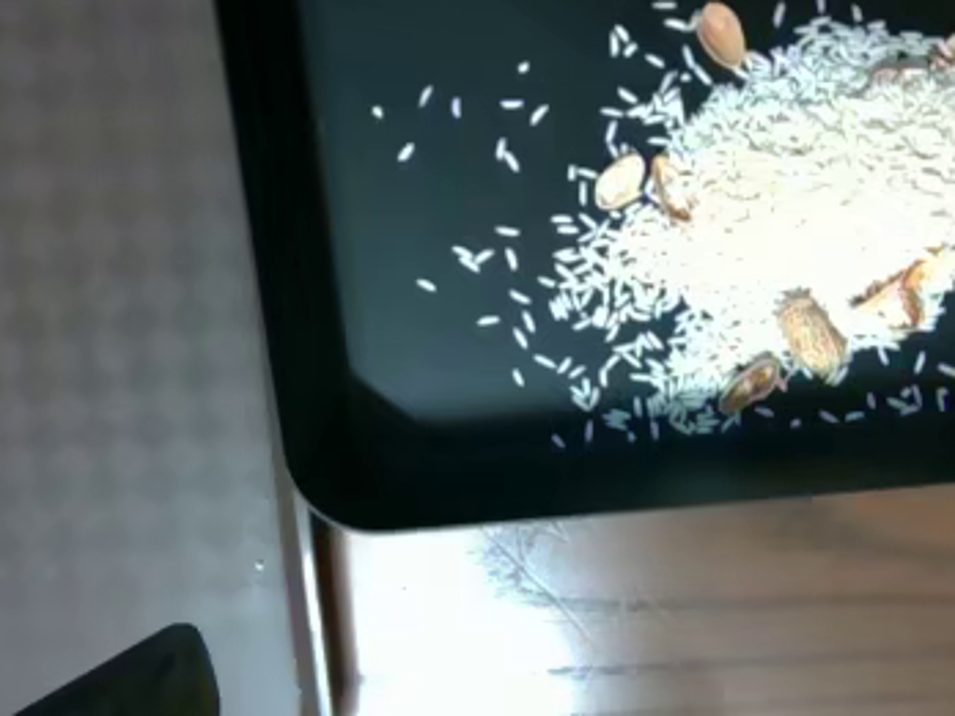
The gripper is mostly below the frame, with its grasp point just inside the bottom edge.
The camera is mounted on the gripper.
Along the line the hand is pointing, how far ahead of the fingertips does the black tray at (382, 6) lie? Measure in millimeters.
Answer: roughly 209 mm
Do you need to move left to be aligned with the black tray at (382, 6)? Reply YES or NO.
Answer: YES
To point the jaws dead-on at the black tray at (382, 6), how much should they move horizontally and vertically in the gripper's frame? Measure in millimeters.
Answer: 60 mm to the left, then 61 mm up
